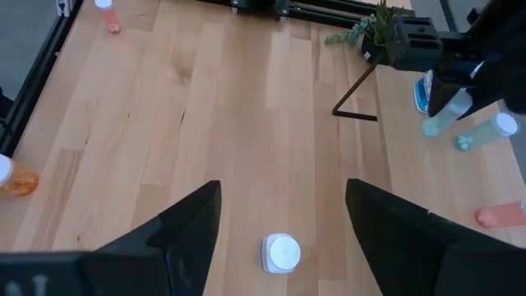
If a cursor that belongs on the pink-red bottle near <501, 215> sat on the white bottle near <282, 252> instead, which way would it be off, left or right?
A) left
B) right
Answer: A) left
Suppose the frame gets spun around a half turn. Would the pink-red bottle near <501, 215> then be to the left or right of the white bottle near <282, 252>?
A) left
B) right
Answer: A) left
